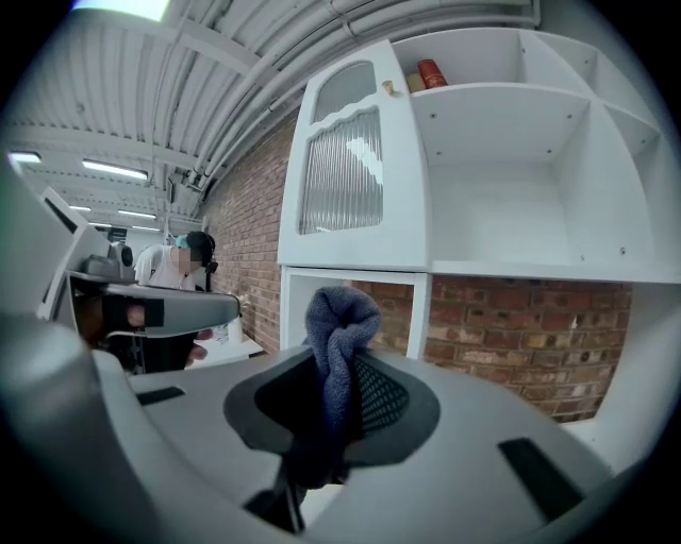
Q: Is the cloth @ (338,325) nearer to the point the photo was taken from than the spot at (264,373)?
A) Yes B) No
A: B
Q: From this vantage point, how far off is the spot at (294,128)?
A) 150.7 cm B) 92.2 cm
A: B
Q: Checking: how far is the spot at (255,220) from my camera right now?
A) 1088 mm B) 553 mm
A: A
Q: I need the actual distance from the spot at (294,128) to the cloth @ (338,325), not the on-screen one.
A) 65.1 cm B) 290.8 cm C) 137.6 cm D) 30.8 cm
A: C
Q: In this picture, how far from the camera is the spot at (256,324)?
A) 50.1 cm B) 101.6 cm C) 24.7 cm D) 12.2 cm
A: B
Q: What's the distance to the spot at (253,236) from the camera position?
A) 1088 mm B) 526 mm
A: A
